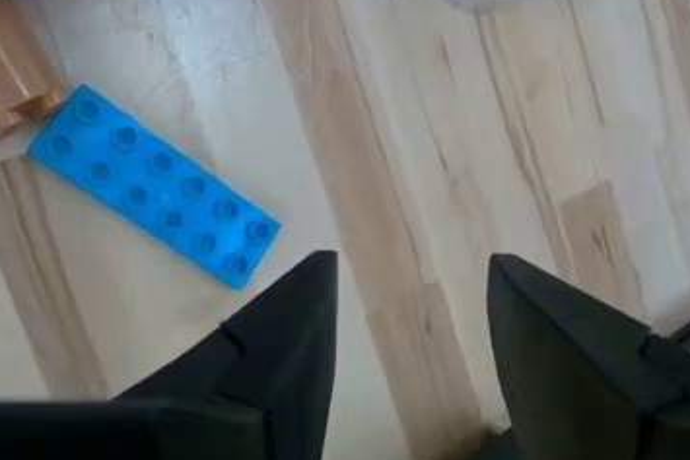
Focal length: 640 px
**Question:** Does the blue brick at (94, 144) span more than 6.2 cm in width? Answer in JSON.
**Answer:** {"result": false}

**Question:** Please say which way the blue brick at (94, 144) must be moved horizontally for it to be centred in this photo. Answer in JSON.
**Answer:** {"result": "right"}

